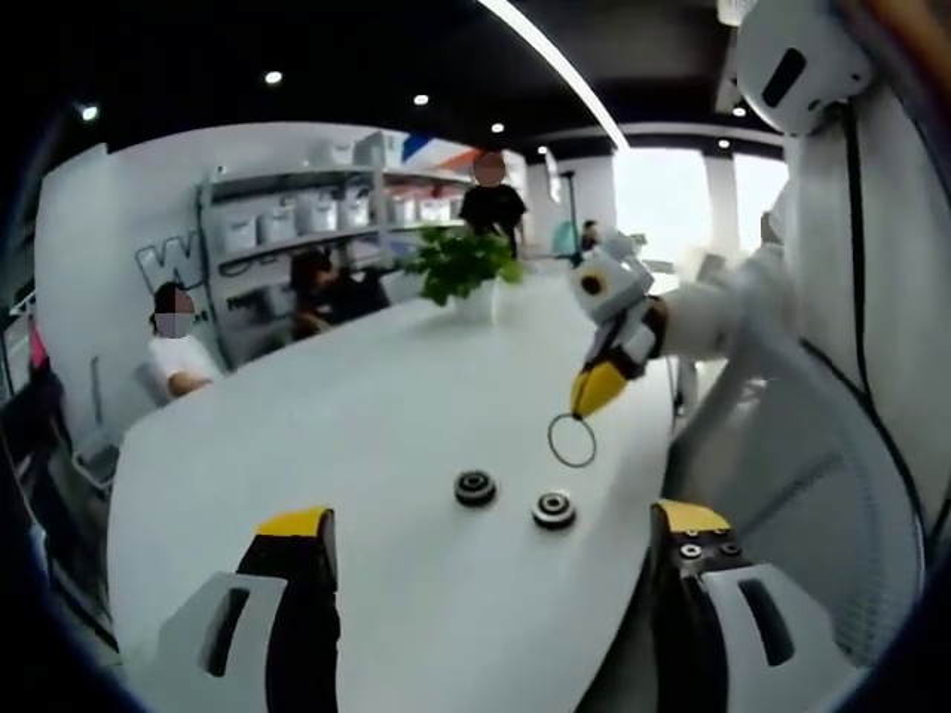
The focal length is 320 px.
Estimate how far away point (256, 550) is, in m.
0.064
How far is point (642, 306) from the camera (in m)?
0.268
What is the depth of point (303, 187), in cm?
202.4
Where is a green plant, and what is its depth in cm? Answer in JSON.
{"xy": [456, 260], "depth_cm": 86.2}
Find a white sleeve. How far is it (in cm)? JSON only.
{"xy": [705, 311], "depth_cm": 28.4}
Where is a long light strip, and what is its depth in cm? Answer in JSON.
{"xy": [612, 127], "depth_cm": 301.8}
